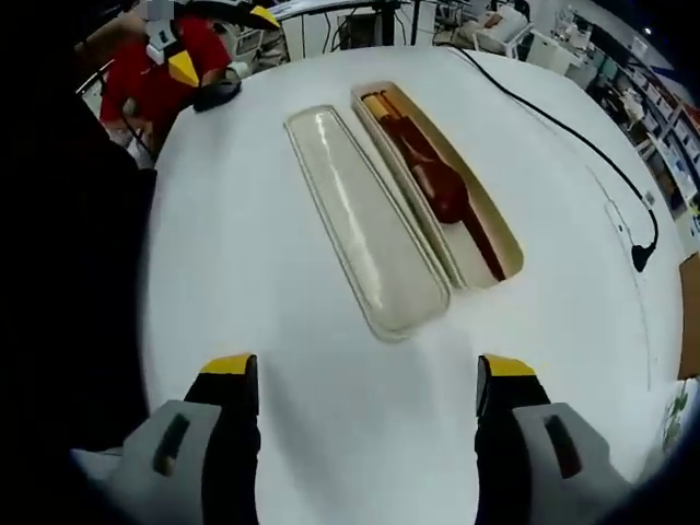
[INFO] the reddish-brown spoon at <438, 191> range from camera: 0.15 m
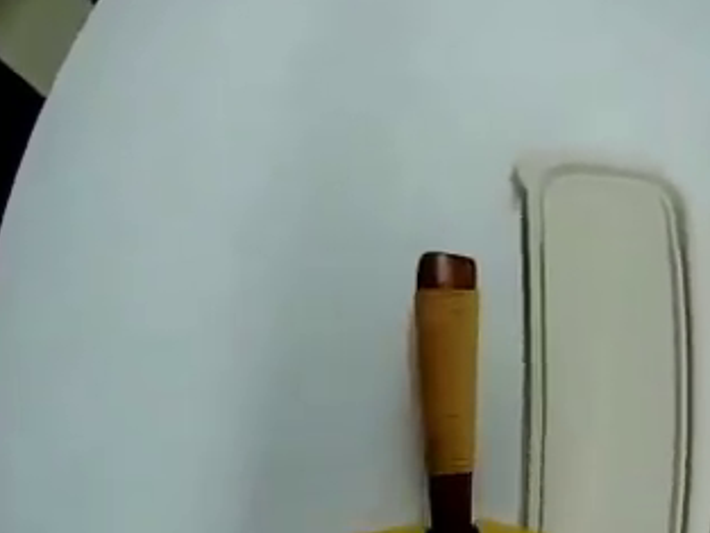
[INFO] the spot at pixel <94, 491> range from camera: 0.14 m
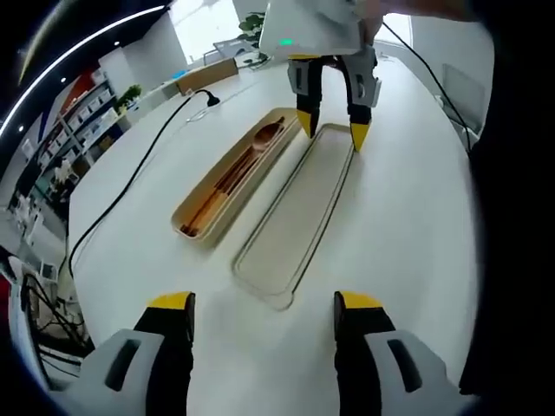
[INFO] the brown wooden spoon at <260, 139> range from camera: 0.23 m
